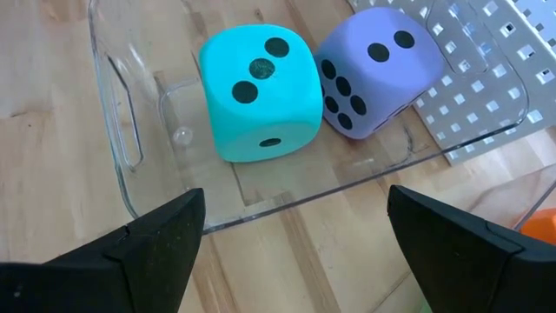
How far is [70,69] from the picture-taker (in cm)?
26.5

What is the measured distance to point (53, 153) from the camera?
237 mm

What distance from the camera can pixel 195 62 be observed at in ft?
0.936

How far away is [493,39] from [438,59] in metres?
0.037

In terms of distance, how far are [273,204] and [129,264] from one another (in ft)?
0.623

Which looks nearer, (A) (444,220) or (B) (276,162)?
(A) (444,220)

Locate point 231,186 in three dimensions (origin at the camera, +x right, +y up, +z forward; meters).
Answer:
(-0.040, -0.027, 0.248)

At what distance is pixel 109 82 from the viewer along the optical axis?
26.5 centimetres

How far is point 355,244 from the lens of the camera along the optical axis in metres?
0.245

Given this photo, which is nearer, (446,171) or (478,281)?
(478,281)

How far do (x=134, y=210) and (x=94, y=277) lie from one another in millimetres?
193

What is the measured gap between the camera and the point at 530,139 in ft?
1.008

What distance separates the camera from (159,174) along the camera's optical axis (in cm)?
24.3

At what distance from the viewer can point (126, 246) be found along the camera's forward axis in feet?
0.209

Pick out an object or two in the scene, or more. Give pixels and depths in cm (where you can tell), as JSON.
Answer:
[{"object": "teal die", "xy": [259, 91], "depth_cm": 18.7}, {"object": "clear bin", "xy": [122, 130]}]

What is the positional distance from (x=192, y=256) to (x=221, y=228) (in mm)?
146

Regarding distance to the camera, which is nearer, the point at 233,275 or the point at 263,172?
the point at 233,275

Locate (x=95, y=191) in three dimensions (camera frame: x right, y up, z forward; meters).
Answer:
(-0.149, -0.030, 0.232)
